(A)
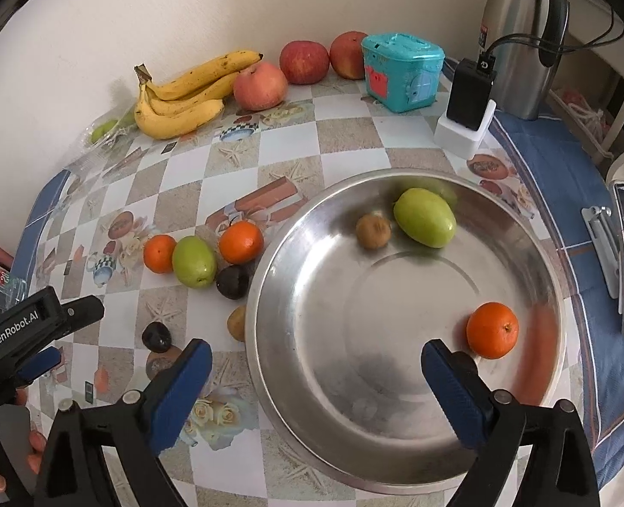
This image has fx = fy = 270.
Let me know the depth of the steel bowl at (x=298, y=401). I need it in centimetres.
~15.2 centimetres
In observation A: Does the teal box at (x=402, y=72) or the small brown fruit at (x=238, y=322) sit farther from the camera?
the teal box
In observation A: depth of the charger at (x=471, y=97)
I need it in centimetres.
~18.0 centimetres
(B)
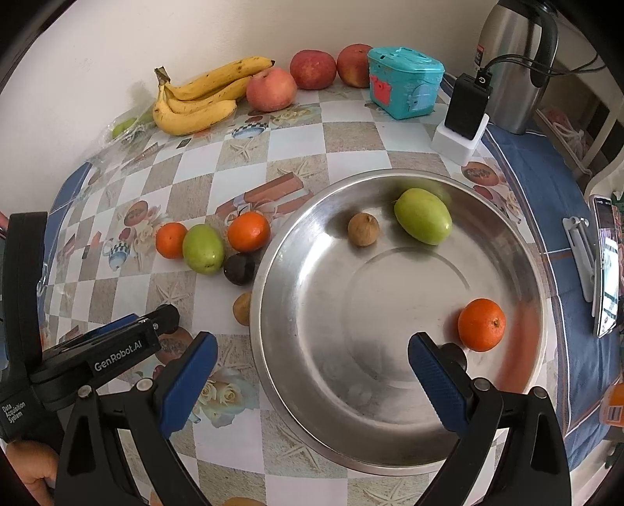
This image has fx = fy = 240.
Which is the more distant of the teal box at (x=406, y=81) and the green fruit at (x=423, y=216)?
the teal box
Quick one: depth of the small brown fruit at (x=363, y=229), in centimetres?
~18.0 centimetres
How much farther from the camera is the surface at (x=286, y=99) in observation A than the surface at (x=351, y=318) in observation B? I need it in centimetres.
14.7 centimetres
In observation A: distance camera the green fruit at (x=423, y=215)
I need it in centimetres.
~17.4 centimetres
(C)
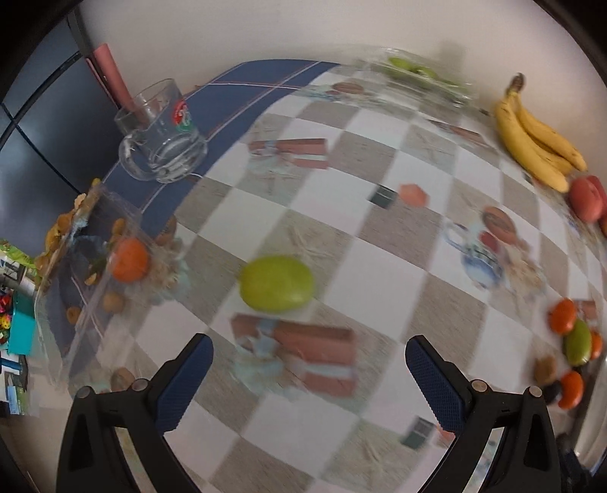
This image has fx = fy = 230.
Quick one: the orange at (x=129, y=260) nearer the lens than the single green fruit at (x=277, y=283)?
no
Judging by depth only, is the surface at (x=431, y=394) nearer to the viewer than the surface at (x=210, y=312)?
yes
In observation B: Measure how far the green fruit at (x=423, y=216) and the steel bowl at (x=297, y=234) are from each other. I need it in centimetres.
~9.7 centimetres
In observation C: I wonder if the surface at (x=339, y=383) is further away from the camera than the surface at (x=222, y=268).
no
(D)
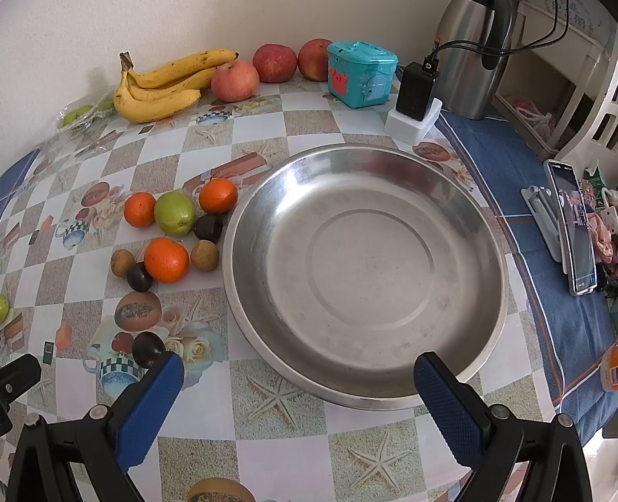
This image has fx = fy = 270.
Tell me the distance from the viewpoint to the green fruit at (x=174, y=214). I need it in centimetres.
~21.6 centimetres
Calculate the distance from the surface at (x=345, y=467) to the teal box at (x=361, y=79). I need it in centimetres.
~40.8 centimetres
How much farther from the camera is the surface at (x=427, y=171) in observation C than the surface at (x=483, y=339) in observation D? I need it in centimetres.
4.1 centimetres
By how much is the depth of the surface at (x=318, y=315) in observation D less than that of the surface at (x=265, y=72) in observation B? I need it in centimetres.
5.8 centimetres
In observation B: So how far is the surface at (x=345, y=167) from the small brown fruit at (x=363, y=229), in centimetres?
~8.7 centimetres
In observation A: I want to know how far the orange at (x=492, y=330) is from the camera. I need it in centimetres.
~13.4 centimetres
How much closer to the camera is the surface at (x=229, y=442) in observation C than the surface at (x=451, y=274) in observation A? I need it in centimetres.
5.2 centimetres
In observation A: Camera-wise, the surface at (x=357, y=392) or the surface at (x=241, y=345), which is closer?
the surface at (x=357, y=392)
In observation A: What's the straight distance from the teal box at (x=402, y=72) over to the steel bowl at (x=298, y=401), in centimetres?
~31.5 centimetres
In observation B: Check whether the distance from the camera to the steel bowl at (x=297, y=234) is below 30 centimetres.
yes
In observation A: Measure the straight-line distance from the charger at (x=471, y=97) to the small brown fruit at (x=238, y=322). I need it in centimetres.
~27.9 centimetres
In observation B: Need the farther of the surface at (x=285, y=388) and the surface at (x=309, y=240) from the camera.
the surface at (x=309, y=240)
